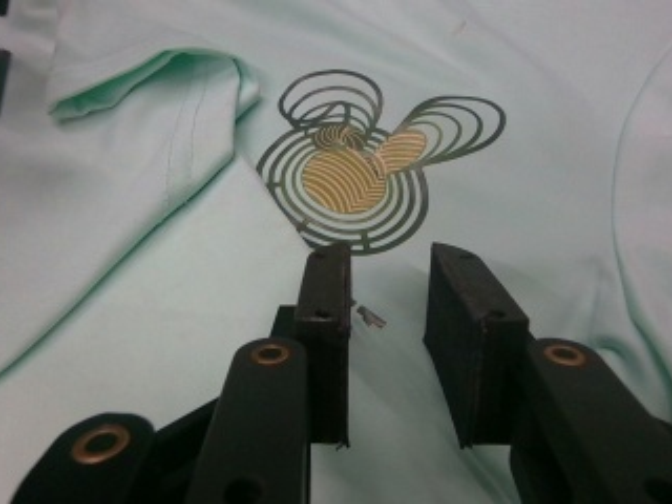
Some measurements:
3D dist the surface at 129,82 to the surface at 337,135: 7.2 cm
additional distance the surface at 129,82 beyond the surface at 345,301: 7.5 cm
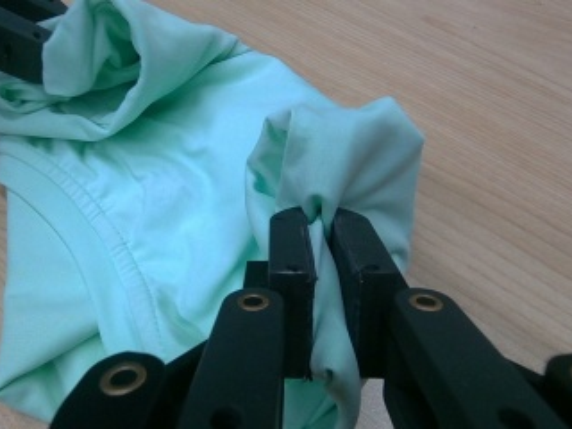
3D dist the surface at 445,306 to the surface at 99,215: 13.2 cm
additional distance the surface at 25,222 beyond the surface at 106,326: 3.5 cm
